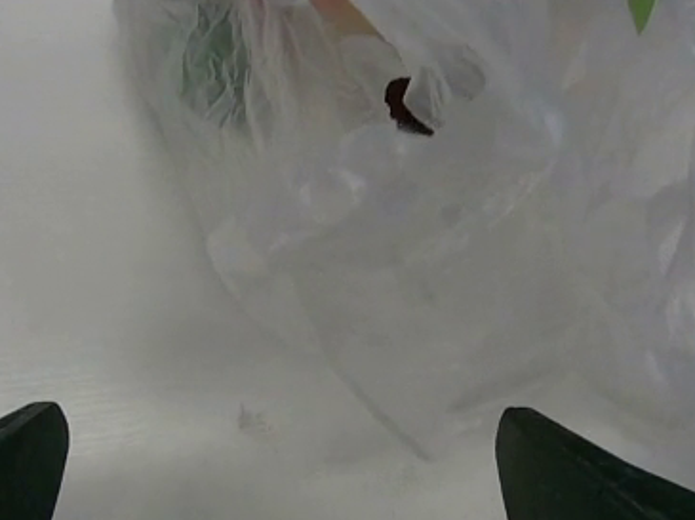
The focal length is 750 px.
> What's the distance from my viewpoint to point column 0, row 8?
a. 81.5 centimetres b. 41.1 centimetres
b
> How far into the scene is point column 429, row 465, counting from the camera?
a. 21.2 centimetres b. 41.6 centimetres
b
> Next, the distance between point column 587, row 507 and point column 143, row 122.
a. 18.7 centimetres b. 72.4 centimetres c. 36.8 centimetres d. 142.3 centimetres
c
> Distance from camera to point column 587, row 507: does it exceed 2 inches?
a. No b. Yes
b
